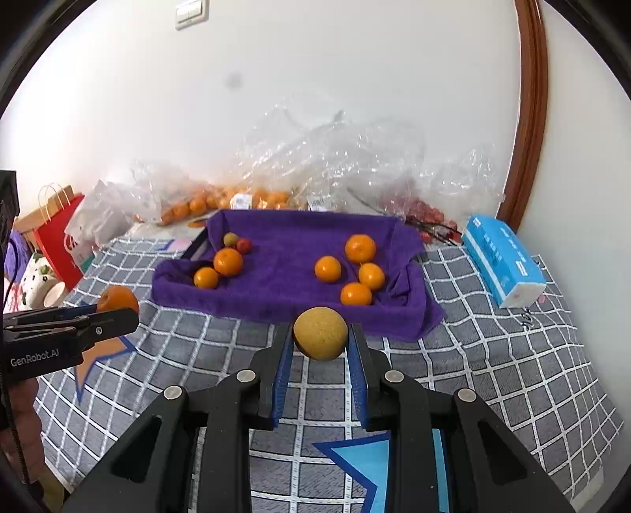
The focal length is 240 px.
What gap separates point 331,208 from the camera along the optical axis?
429 mm

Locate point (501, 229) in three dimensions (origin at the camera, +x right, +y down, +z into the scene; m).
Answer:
(0.290, -0.062, 0.307)

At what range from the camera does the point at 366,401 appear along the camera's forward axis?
2.69 inches

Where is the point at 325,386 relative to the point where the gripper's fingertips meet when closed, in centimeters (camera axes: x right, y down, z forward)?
(0.4, 7.6, 8.4)

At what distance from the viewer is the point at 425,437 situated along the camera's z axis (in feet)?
0.157

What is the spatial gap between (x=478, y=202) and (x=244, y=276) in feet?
1.573

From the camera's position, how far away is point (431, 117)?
407 mm

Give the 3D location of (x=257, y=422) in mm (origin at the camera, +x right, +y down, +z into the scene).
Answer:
(-19, 48, 63)

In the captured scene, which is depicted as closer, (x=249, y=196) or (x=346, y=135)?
(x=346, y=135)

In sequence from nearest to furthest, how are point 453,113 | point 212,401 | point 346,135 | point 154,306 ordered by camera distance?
point 212,401, point 154,306, point 346,135, point 453,113

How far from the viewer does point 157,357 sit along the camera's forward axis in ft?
0.725

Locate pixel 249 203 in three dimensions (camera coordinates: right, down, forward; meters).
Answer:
(-0.137, -0.128, 0.450)

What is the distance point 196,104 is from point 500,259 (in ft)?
2.172

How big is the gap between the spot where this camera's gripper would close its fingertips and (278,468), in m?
0.130

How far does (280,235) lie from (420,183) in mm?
300

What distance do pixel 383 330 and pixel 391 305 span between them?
0.143ft

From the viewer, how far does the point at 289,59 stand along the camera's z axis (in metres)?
0.356

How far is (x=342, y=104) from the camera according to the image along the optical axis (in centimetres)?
41.4

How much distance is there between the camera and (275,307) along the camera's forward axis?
0.839 ft

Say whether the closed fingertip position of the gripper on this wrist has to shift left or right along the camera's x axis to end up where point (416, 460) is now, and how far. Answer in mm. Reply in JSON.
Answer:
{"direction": "right", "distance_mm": 22}

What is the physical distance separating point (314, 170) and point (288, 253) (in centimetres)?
17.4

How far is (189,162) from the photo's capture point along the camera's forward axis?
504 mm

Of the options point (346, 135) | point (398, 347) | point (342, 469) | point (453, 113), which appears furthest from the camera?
point (453, 113)

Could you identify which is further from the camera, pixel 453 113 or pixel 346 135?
pixel 453 113

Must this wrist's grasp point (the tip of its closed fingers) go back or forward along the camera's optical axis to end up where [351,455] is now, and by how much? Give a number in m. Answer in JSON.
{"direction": "forward", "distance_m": 0.025}

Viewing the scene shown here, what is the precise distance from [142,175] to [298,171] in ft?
1.008

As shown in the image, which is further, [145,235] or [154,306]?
[145,235]
